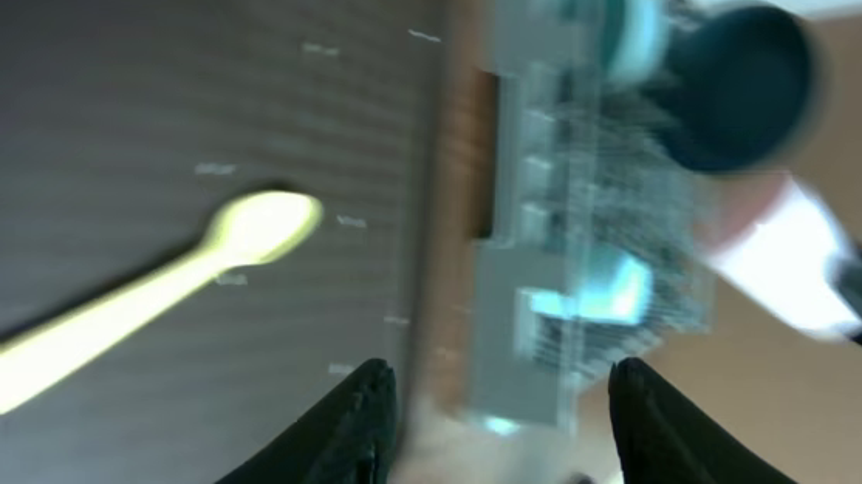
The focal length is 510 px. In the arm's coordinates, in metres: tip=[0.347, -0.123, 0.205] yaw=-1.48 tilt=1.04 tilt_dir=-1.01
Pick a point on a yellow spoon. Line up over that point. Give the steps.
Yellow spoon: pixel (266, 221)
Spot straight below the gripper: (79, 267)
Gap right in the picture ≈ 0.081 m
Gap up in the picture ≈ 0.016 m
Picture right, in the arm's axes = (cos(yaw), sin(yaw)) = (cos(-1.48), sin(-1.48)) = (0.091, -0.996)
Picture up, in the arm's axes = (-sin(yaw), cos(yaw)) = (0.996, 0.091)
Move = gap right × picture right + gap up × picture up = 0.081 × (0.091, -0.996) + 0.016 × (0.996, 0.091) = (0.023, -0.079) m
New position = tip + move = (0.347, -0.123) + (0.023, -0.079) = (0.370, -0.202) m
Distance to move = √(0.023² + (-0.079)²) = 0.082 m
Lined up before the move (within 0.02 m)? 0.082 ≥ 0.02, so no
